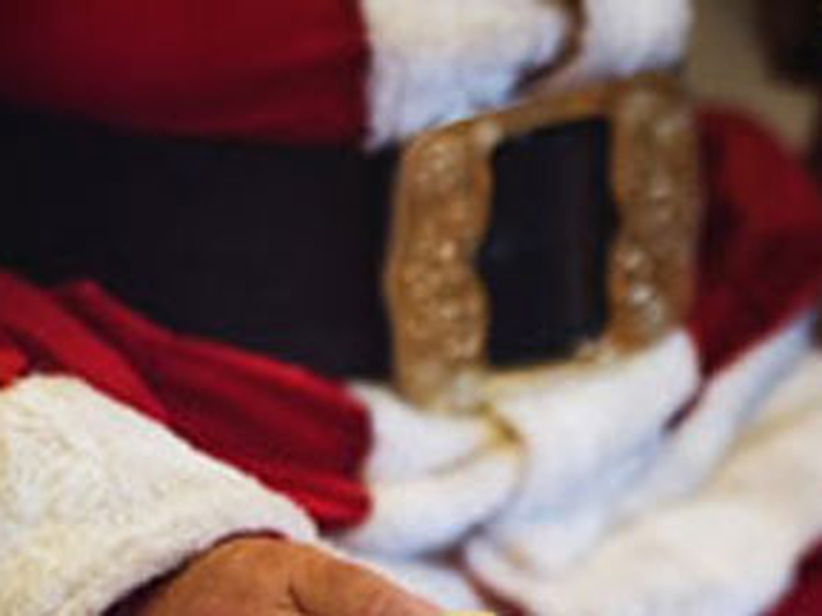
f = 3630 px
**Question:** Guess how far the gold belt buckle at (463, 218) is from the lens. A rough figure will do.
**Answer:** About 5 ft.

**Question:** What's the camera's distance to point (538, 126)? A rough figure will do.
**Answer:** About 5 ft.

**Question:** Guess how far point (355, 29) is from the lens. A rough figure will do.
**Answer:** About 4 ft.

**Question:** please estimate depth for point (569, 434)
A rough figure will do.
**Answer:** About 5 ft.

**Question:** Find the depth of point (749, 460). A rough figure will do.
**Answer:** About 5 ft.

